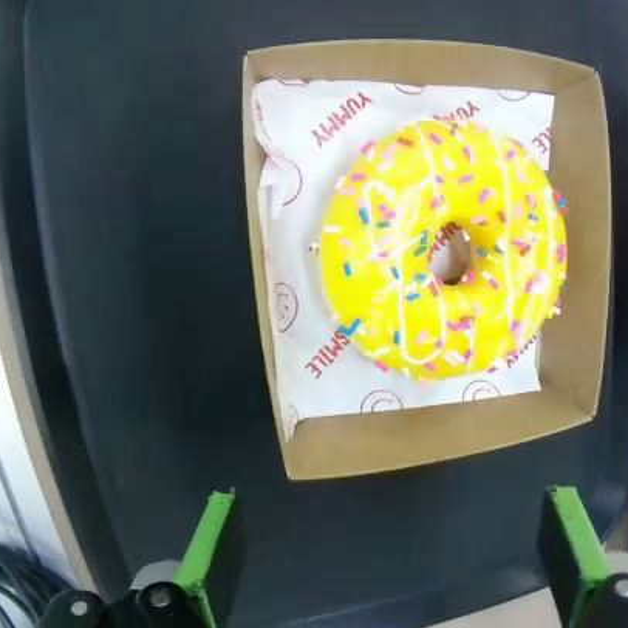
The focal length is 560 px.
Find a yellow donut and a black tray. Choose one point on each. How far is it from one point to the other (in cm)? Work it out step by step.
Yellow donut: at (435, 175), depth ≈ 17.4 cm
Black tray: at (126, 44), depth ≈ 17.5 cm
Gap across the image ≈ 12.5 cm
Depth gap = 17.5 - 17.4 = 0.1 cm
Total distance = √(gap across the image² + depth gap²) = √(12.5² + 0.1²) = 12.5 cm
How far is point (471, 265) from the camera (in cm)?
19.7
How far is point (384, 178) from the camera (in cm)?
17.2
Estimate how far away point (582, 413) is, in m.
0.221
